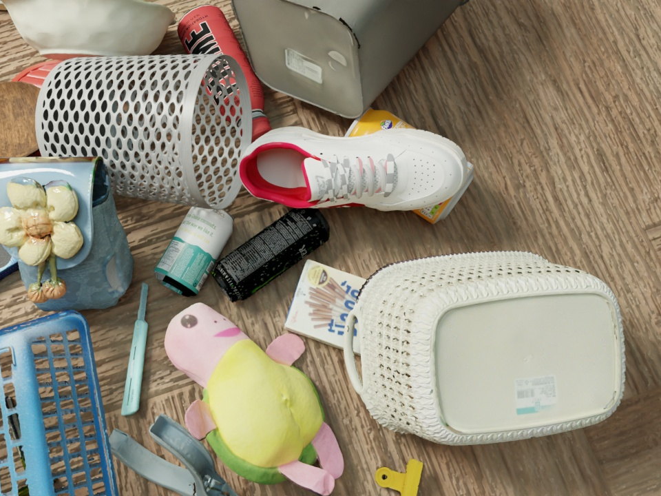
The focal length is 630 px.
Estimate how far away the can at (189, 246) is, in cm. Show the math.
Opposite edges: (218, 210), (171, 290)
Physical span parallel to the image plane ≈ 10.4 cm
Span in the image = √((218 − 171)² + (290 − 210)²) = 93 px
Depth = focal length × physical span / span in the image = 630 × 10.4 / 93 = 70.5 cm
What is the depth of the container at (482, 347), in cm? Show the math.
Opposite edges: (342, 349), (624, 347)
Physical span parallel to the image plane ≈ 27.5 cm
Span in the image = √((624 − 342)² + (349 − 347)²) = 282 px
Depth = focal length × physical span / span in the image = 630 × 27.5 / 282 = 61.4 cm
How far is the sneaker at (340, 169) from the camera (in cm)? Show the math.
Opposite edges: (239, 166), (469, 169)
Physical span parallel to the image plane ≈ 23.8 cm
Span in the image = √((469 − 239)² + (169 − 166)²) = 230 px
Depth = focal length × physical span / span in the image = 630 × 23.8 / 230 = 65.2 cm
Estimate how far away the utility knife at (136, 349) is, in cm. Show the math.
Opposite edges: (148, 286), (128, 416)
Physical span parallel to the image plane ≈ 14.5 cm
Span in the image = √((148 − 128)² + (416 − 286)²) = 132 px
Depth = focal length × physical span / span in the image = 630 × 14.5 / 132 = 69.2 cm
